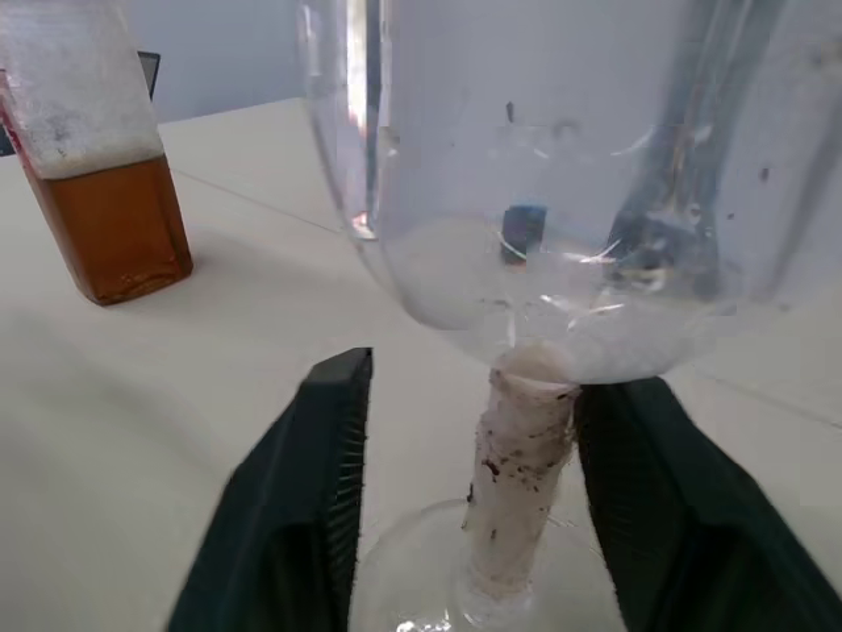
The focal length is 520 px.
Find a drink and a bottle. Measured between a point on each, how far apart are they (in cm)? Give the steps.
Drink: at (100, 203), depth ≈ 24.9 cm
Bottle: at (74, 98), depth ≈ 23.3 cm
Offset in the image plane ≈ 4.5 cm
Depth offset = 24.9 − 23.3 = 1.6 cm
Straight-line distance = √(offset in the image plane² + depth offset²) = √(4.5² + 1.6²) = 4.8 cm
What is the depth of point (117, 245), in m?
0.259
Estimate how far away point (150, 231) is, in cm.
26.8
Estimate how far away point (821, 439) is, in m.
0.171
